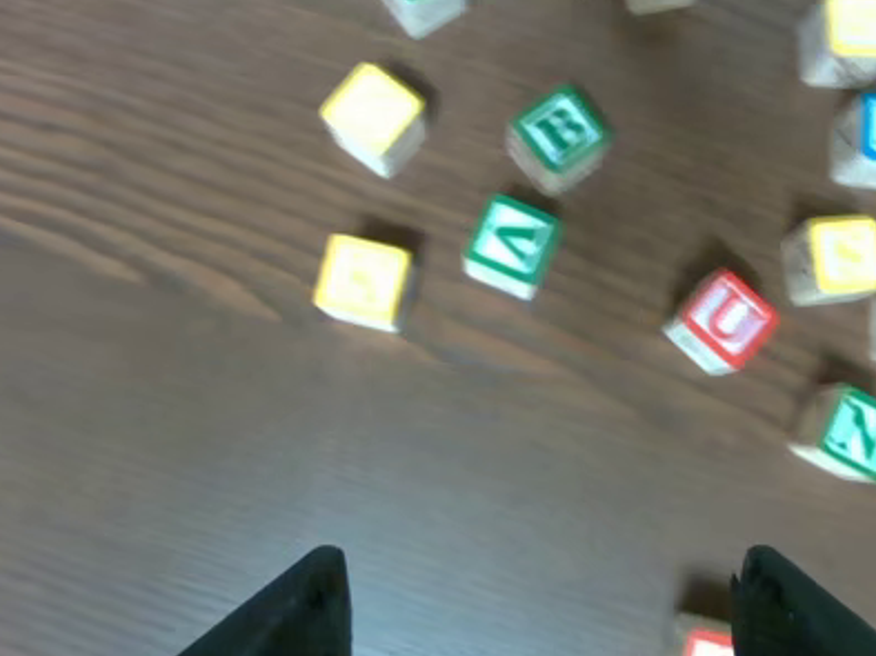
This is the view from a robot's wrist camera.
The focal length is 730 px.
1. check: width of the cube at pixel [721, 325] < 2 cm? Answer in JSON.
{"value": false}
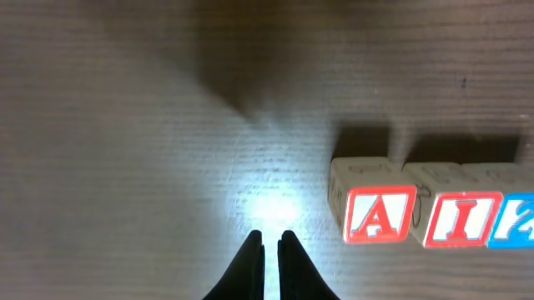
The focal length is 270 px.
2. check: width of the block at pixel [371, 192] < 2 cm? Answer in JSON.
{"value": false}
